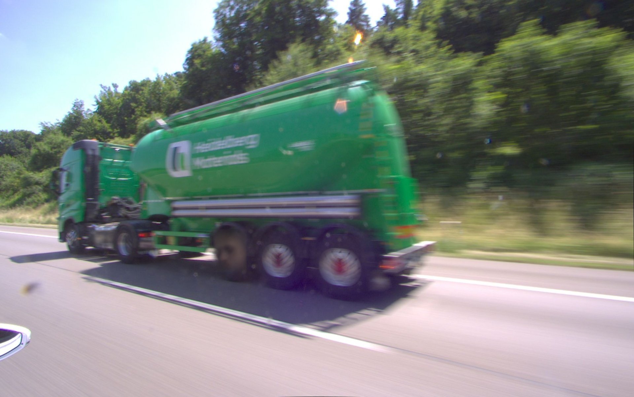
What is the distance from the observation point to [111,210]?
10385mm

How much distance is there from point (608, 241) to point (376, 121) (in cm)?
927

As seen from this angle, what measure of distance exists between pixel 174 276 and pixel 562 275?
28.5ft

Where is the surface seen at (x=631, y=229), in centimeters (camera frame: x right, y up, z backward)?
(976, -74, -1008)

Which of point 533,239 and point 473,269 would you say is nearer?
point 473,269

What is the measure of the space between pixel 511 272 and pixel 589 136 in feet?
37.3

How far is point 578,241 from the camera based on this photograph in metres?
10.3

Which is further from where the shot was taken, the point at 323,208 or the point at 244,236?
the point at 244,236

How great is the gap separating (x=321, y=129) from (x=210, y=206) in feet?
10.7

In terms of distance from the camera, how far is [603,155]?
577 inches

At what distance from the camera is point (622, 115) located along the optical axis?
12.6m

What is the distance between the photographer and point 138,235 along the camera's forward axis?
8.67 meters

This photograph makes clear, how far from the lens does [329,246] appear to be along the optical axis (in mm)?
5404

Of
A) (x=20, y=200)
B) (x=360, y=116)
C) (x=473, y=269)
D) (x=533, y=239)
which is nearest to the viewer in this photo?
(x=360, y=116)

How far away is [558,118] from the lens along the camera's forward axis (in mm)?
14737

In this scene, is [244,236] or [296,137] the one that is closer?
[296,137]

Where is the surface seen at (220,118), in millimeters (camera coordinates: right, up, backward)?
(-2145, 1829, -7167)

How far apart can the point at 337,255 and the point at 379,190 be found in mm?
1264

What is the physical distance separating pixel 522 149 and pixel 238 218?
16508mm

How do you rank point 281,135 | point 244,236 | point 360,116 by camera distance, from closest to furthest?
1. point 360,116
2. point 281,135
3. point 244,236

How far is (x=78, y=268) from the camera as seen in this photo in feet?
26.7

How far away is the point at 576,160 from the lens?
14981 millimetres

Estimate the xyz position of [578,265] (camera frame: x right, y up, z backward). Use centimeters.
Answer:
(668, -149, -829)
